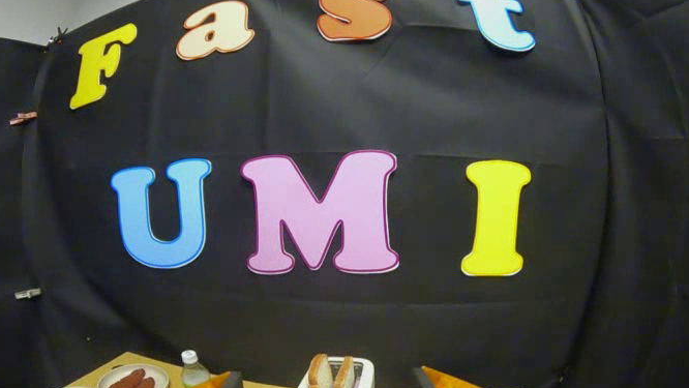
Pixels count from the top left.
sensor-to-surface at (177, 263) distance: 80 cm.
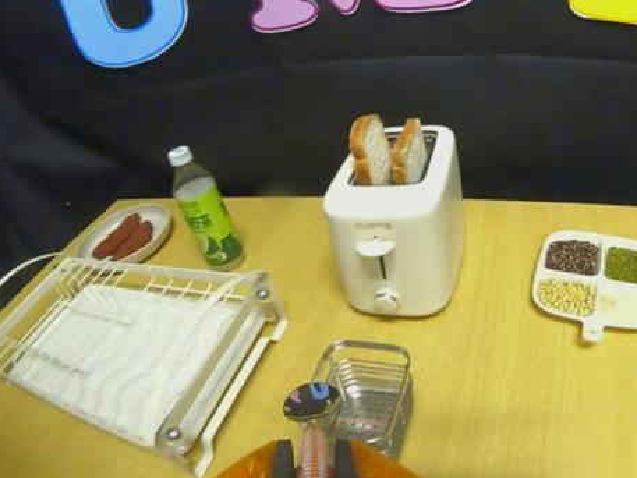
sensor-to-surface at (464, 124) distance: 68 cm.
